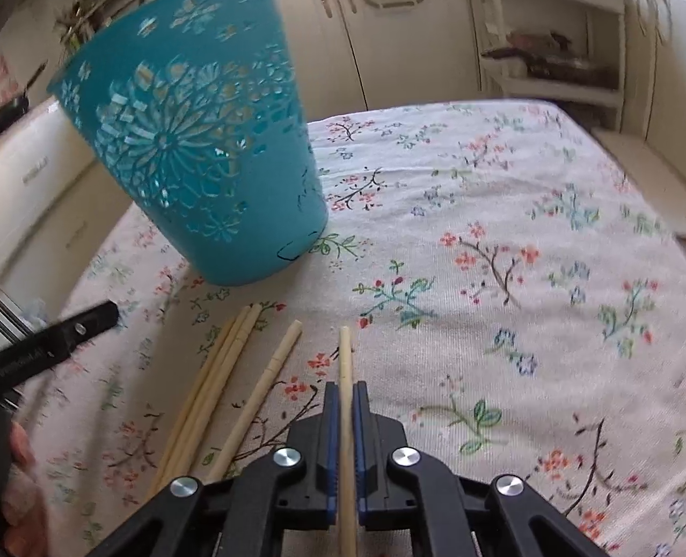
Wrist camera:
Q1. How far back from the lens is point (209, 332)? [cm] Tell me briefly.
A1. 17.3 centimetres or so.

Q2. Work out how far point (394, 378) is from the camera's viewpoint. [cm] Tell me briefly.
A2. 12.9 centimetres or so.

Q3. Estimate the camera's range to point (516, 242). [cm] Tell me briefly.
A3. The camera is 16.1 centimetres from point (516, 242).

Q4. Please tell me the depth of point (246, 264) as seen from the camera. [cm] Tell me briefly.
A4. Somewhere near 18.1 centimetres.

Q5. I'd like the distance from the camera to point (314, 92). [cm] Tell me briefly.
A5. Looks like 95.5 centimetres.

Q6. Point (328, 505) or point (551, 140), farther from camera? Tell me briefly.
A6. Point (551, 140), I'd say.

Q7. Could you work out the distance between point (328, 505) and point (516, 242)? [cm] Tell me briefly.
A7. About 15.7 centimetres, straight-line.

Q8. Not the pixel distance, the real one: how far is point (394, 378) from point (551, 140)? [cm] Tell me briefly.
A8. That's roughly 24.2 centimetres.

